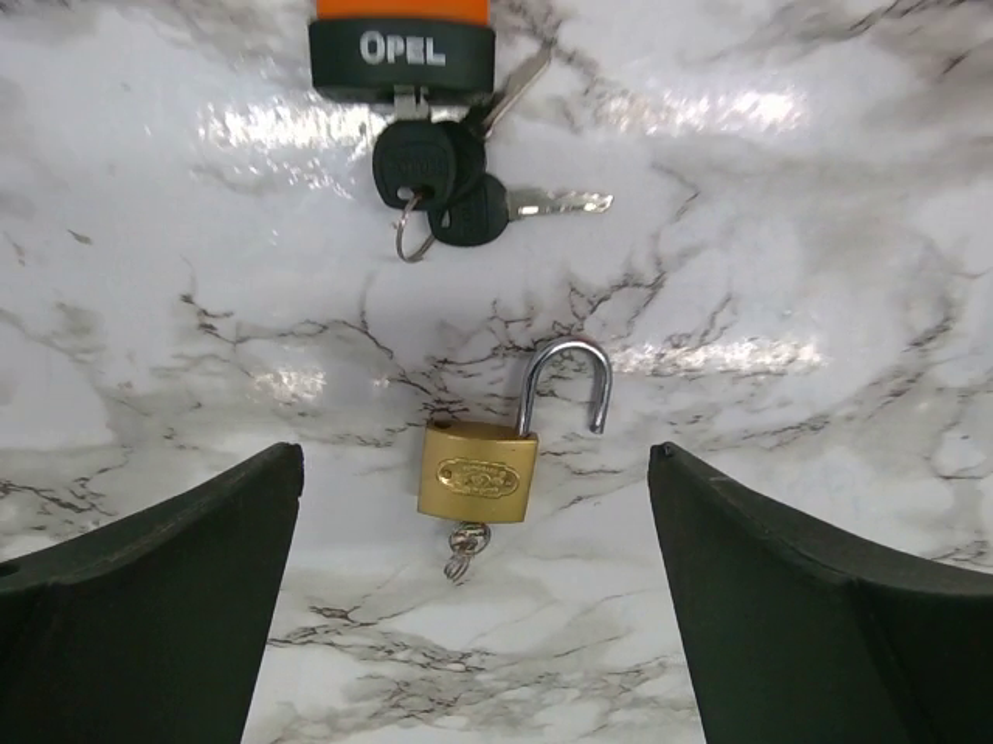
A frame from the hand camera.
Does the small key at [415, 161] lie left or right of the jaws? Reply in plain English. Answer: Left!
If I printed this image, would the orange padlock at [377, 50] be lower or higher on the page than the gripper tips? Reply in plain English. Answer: The orange padlock at [377, 50] is higher in the image.
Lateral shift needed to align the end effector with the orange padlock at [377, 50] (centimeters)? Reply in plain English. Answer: Something like 2.3 cm left.
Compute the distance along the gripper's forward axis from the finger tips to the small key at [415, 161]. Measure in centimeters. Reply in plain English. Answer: The small key at [415, 161]: 6.6 cm.
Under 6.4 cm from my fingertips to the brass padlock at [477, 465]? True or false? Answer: True
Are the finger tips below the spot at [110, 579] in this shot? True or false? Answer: False.
